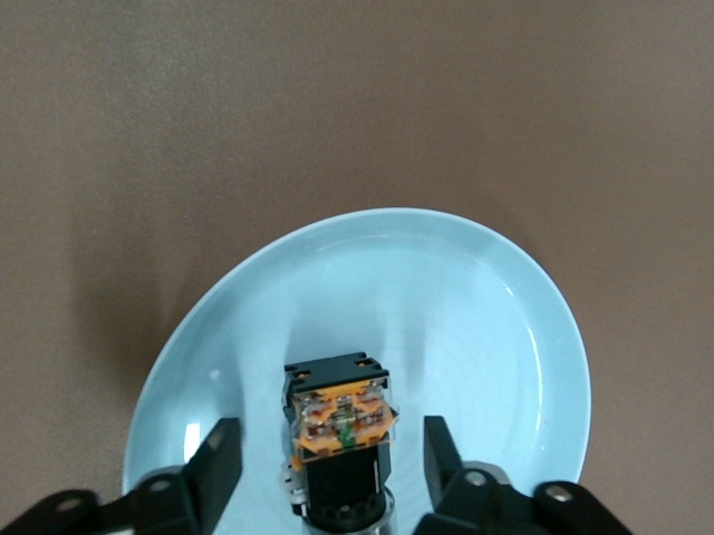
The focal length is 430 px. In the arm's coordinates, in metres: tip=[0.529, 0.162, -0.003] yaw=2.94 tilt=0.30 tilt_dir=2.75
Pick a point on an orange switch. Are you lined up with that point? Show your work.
Orange switch: pixel (340, 418)
Where the gripper would land: (333, 435)
Error right in the picture ≈ -0.003 m
Error up in the picture ≈ 0.018 m
Picture right, in the arm's axes = (cos(yaw), sin(yaw)) = (cos(2.94), sin(2.94)) = (-0.980, 0.200)
Picture up, in the arm's axes = (-sin(yaw), cos(yaw)) = (-0.200, -0.980)
Move = error right × picture right + error up × picture up = -0.003 × (-0.980, 0.200) + 0.018 × (-0.200, -0.980) = (-0.001, -0.018) m
New position = tip + move = (0.529, 0.162) + (-0.001, -0.018) = (0.528, 0.144) m
Distance to move = √((-0.001)² + (-0.018)²) = 0.018 m
Lined up (within 0.02 m)? 0.018 < 0.02, so yes
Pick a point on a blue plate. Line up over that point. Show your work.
Blue plate: pixel (491, 323)
Where the gripper would land: (333, 435)
Error right in the picture ≈ 0.072 m
Error up in the picture ≈ 0.035 m
Picture right, in the arm's axes = (cos(yaw), sin(yaw)) = (cos(2.94), sin(2.94)) = (-0.980, 0.200)
Picture up, in the arm's axes = (-sin(yaw), cos(yaw)) = (-0.200, -0.980)
Move = error right × picture right + error up × picture up = 0.072 × (-0.980, 0.200) + 0.035 × (-0.200, -0.980) = (-0.078, -0.020) m
New position = tip + move = (0.529, 0.162) + (-0.078, -0.020) = (0.451, 0.142) m
Distance to move = √((-0.078)² + (-0.020)²) = 0.081 m
Lined up to begin with (within 0.02 m)? 0.081 ≥ 0.02, so no
